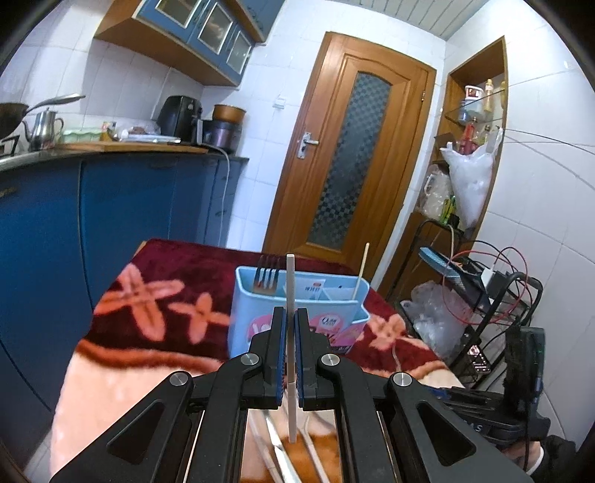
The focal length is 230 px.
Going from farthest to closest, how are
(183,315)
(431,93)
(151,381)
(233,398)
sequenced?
(431,93) > (183,315) > (151,381) > (233,398)

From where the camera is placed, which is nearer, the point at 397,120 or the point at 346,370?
the point at 346,370

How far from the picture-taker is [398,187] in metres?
1.416

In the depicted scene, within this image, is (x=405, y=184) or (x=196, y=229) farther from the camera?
(x=405, y=184)

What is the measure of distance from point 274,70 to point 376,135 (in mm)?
861

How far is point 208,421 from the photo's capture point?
0.048 metres

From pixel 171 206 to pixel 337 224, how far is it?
3.507ft

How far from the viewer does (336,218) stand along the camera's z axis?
1.534m

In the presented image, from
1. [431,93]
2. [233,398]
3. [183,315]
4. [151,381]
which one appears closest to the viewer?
[233,398]

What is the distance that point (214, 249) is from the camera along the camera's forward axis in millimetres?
515

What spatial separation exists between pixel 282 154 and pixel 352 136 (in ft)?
1.610

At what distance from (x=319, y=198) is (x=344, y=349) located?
1271 mm

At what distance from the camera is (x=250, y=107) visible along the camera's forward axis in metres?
1.370

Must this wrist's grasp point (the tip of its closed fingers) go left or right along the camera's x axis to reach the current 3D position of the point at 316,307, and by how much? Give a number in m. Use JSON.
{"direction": "right", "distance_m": 0.027}

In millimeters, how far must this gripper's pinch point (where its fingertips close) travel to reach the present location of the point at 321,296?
203

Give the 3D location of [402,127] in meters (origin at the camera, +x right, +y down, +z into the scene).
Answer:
(0.748, -0.861, 1.256)

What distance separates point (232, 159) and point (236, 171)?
14.8cm

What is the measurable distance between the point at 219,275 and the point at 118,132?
98.6 cm

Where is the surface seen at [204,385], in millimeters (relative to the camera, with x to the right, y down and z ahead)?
(-32, 47, 69)

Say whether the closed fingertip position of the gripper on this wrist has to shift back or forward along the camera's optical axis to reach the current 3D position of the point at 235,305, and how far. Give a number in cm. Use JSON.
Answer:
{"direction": "forward", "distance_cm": 12.8}

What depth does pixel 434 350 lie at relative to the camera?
458 millimetres

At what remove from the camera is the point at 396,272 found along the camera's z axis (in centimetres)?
134.7

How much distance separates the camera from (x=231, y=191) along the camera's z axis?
1.510 meters

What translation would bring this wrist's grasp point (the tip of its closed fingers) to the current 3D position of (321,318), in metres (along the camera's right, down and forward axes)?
(0.034, 0.042, 0.135)

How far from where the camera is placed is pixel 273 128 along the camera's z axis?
141.1 centimetres

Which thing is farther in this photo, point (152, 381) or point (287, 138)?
point (287, 138)

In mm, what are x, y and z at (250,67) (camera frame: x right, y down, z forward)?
(-305, -1366, 1244)
